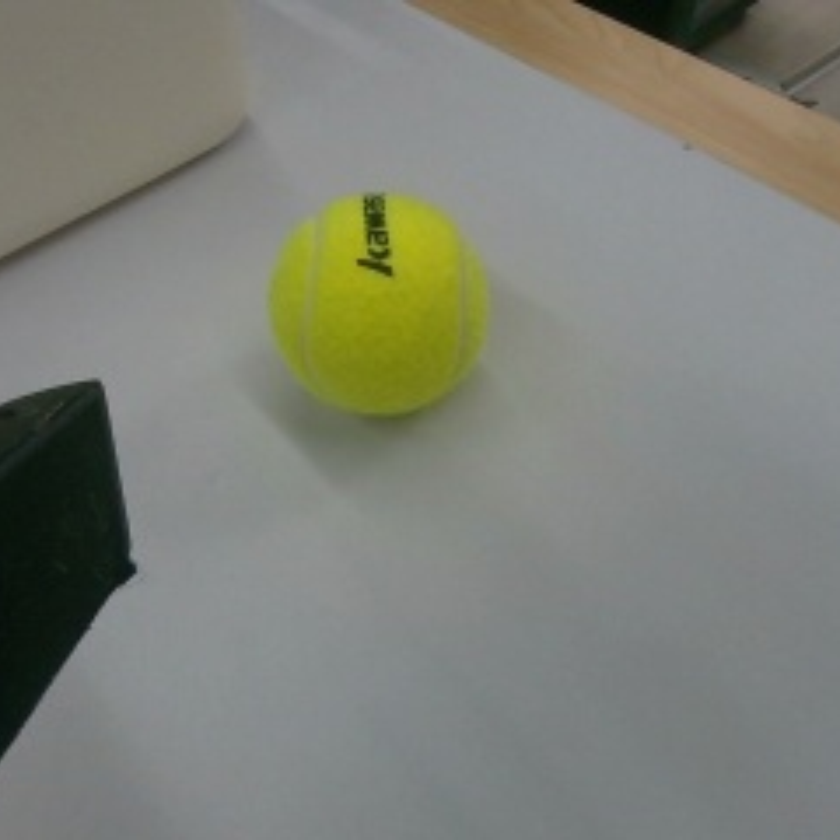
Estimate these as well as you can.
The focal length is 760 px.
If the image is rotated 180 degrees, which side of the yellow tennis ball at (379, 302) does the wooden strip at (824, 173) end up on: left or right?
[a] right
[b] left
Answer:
[b] left
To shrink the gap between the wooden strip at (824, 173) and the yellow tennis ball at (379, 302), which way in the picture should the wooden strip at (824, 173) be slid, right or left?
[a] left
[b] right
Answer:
[a] left
